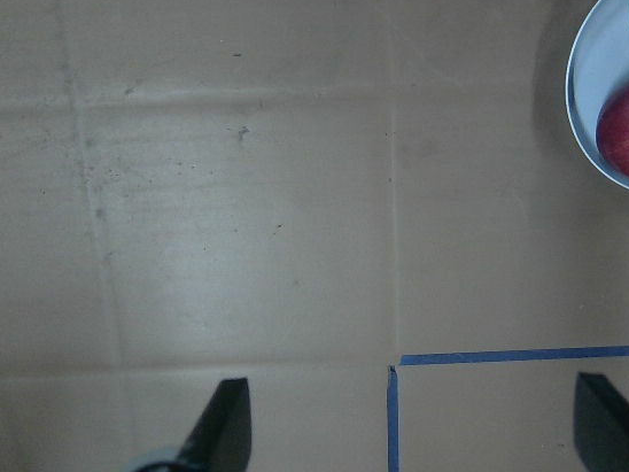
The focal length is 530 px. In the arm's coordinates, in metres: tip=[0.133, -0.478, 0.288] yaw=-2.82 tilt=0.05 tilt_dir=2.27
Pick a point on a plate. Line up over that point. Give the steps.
Plate: pixel (608, 57)
Where the gripper would land: (380, 215)
Offset right in the image ≈ 0.182 m
Offset up in the image ≈ 0.123 m
Image right, in the arm's axes = (cos(yaw), sin(yaw)) = (cos(-2.82), sin(-2.82)) = (-0.949, -0.316)
Image up, in the arm's axes = (-sin(yaw), cos(yaw)) = (0.316, -0.949)
Move = offset right × image right + offset up × image up = 0.182 × (-0.949, -0.316) + 0.123 × (0.316, -0.949) = (-0.134, -0.174) m
Goal = tip + move = (0.133, -0.478) + (-0.134, -0.174) = (-0.001, -0.652) m
Distance to move = √((-0.134)² + (-0.174)²) = 0.220 m
Already lined up (within 0.02 m)? 0.220 ≥ 0.02, so no
